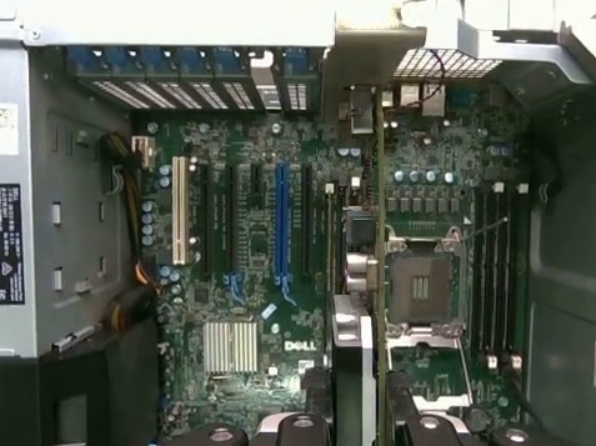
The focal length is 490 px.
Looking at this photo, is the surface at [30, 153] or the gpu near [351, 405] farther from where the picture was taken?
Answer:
surface at [30, 153]
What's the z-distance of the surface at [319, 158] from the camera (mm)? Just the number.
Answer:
405
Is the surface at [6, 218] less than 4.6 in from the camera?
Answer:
No
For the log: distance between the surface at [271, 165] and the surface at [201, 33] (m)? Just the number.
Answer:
0.159
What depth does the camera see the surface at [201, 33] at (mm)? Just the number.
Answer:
258
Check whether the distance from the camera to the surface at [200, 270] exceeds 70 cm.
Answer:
No
